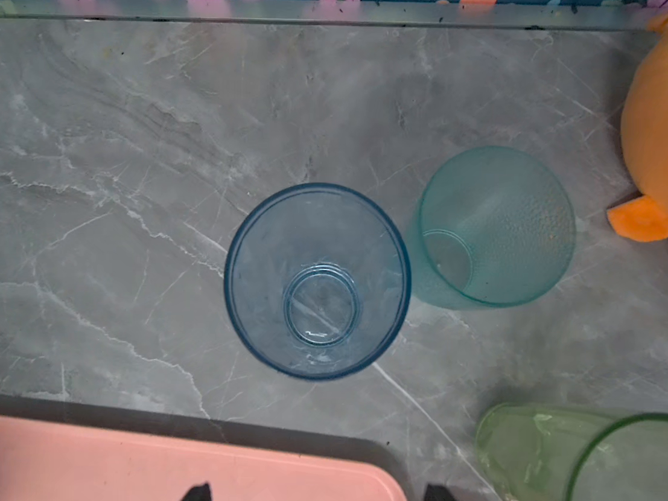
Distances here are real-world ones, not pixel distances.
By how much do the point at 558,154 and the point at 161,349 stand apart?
1.148 ft

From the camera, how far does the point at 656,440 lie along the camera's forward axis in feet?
0.568

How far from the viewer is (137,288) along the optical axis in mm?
313

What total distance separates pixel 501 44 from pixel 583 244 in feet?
0.564

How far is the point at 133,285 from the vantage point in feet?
1.027

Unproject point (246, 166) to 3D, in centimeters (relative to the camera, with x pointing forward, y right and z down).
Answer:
(33.9, -7.3, -6.4)

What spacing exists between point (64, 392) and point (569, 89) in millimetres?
467

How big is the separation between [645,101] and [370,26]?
0.217 metres

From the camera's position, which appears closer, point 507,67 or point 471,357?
point 471,357

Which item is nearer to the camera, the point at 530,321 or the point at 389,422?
the point at 389,422

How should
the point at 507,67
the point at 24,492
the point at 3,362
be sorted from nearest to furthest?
the point at 24,492 → the point at 3,362 → the point at 507,67

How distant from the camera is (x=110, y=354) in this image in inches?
11.83

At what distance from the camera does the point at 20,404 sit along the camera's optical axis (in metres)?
0.289

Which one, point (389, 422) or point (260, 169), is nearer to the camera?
point (389, 422)

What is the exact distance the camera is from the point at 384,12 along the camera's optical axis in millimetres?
382

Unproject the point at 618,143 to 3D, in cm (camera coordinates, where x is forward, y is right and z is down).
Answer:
(35.5, 23.0, -7.9)

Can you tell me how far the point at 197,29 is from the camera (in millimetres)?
363

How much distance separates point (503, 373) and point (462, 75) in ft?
0.755

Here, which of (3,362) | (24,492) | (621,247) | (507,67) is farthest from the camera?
(507,67)

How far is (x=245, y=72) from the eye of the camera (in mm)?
357

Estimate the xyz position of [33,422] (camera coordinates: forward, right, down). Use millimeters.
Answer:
(280, -225, 120)

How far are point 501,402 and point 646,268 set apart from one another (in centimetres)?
15.0

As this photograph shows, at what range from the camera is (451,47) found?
0.368 m
